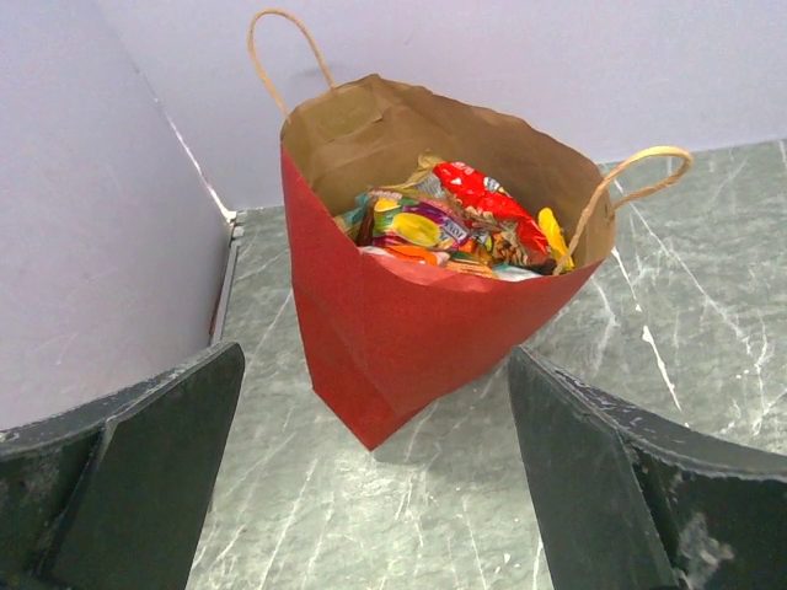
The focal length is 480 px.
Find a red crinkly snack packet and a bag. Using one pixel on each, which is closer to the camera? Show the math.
Red crinkly snack packet: at (490, 209), depth ≈ 40.7 cm
Bag: at (397, 332), depth ≈ 33.9 cm
Compare the depths: 33.9 < 40.7
Closer to the camera: bag
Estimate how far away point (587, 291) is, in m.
0.57
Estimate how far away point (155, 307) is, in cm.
53.2
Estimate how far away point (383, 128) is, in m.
0.53
